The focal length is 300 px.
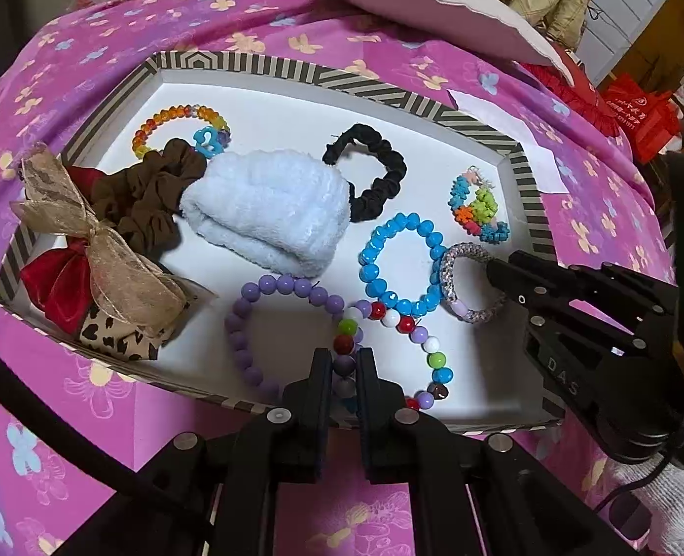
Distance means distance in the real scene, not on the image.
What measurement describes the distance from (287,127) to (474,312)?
7.13 inches

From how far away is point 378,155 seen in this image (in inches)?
8.06

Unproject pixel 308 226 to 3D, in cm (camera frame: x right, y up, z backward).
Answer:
(-1.5, 2.3, -13.4)

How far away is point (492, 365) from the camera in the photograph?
16.7 centimetres

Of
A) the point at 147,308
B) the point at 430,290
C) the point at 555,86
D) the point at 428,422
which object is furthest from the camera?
the point at 555,86

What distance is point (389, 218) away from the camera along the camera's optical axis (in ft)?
0.62

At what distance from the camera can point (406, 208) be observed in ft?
0.64

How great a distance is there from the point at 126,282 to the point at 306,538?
0.490 feet

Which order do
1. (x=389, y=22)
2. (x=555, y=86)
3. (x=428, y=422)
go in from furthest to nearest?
(x=555, y=86) > (x=389, y=22) > (x=428, y=422)

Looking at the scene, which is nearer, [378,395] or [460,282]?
[378,395]

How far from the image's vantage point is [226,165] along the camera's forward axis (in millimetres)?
139

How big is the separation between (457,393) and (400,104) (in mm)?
212

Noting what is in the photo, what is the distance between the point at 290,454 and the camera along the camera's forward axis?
6.8cm

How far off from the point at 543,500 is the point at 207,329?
15.0 centimetres

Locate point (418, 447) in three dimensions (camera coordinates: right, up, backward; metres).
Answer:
(0.019, -0.042, -0.065)

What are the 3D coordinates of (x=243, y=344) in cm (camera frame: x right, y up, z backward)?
(-4.8, -3.2, -13.9)

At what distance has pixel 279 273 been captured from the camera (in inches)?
6.19

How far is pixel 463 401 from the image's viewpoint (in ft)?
0.51

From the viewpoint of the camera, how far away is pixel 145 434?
0.371 ft

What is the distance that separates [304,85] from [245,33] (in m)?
0.17

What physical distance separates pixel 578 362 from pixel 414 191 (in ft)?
0.51

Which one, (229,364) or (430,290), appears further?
(430,290)
